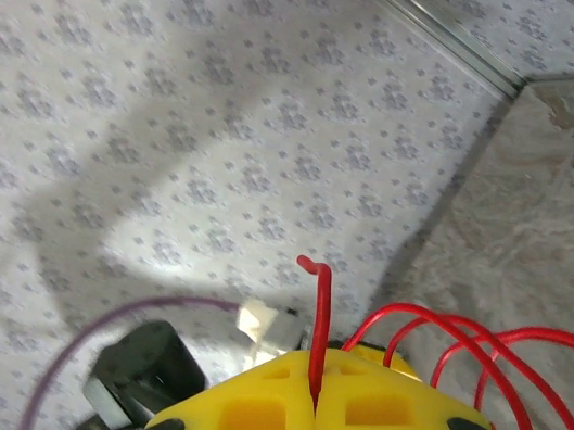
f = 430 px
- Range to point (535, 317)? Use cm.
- I'd say 44.7 cm.
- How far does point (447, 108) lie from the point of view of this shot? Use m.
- I'd estimate 0.709 m.
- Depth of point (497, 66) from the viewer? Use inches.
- Close to 26.5 in.
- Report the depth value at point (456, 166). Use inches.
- Estimated at 29.1 in.
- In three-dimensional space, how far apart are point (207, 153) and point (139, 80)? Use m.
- Approximately 0.142 m.
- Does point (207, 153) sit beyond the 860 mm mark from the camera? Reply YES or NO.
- NO
